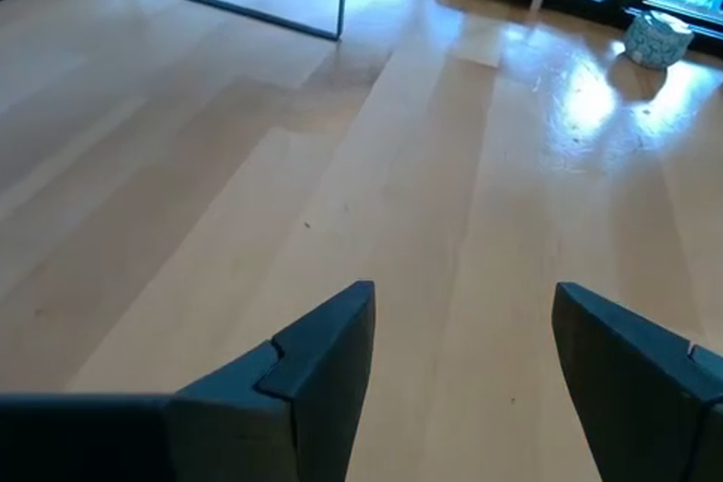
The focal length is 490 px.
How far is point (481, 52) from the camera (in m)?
0.467
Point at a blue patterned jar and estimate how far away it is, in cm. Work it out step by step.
Position in the image: (658, 33)
Edge pixels: (630, 27), (684, 54)
Size in pixels = √((684 - 630)² + (54 - 27)²) = 60 px
True size ≈ 6.1 cm
Depth = focal length · true size / size in pixels = 490 · 6.1 / 60 = 49.8 cm
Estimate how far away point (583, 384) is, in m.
0.089
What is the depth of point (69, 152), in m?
0.276
